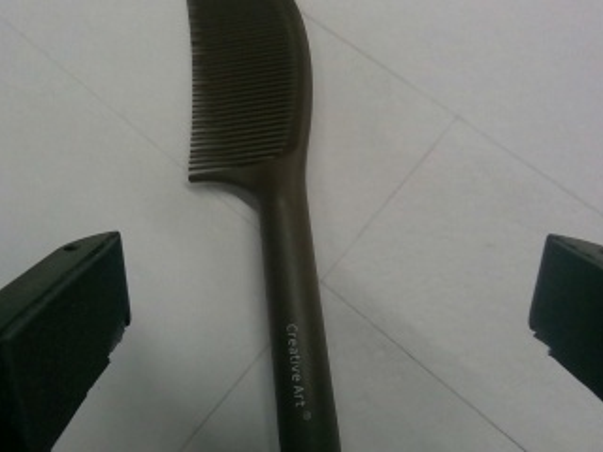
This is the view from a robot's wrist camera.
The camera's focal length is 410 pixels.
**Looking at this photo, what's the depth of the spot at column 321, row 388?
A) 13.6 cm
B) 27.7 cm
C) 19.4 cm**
A

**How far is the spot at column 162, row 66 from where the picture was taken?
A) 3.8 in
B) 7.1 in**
B

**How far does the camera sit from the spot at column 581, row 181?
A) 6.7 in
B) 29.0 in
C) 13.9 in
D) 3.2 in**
A

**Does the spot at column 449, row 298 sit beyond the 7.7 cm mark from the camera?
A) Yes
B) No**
A

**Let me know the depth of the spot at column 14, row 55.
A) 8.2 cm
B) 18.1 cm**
B

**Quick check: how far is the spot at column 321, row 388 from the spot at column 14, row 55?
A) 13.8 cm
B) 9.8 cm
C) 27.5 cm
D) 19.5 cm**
D

